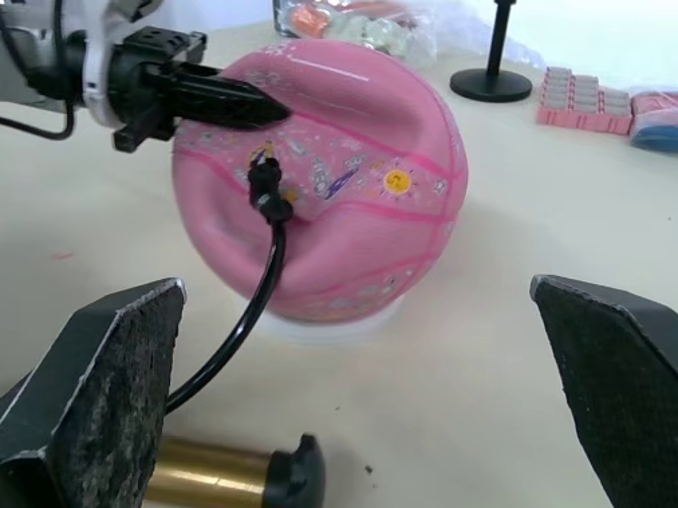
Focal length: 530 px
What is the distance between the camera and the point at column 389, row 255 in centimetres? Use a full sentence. The depth of the point at column 389, row 255 is 25.8 centimetres.
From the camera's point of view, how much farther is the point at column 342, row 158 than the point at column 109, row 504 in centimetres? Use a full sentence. Relative to the point at column 109, row 504, the point at column 342, row 158 is further back by 21.5 centimetres.
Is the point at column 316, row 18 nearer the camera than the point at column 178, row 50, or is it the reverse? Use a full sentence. Out of the point at column 316, row 18 and the point at column 178, row 50, closest to the camera is the point at column 178, row 50.
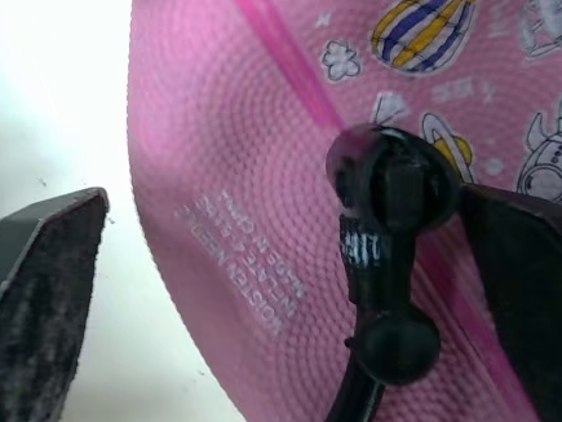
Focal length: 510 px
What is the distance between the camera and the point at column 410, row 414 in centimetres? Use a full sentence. The depth of the point at column 410, row 414 is 9.7 centimetres.
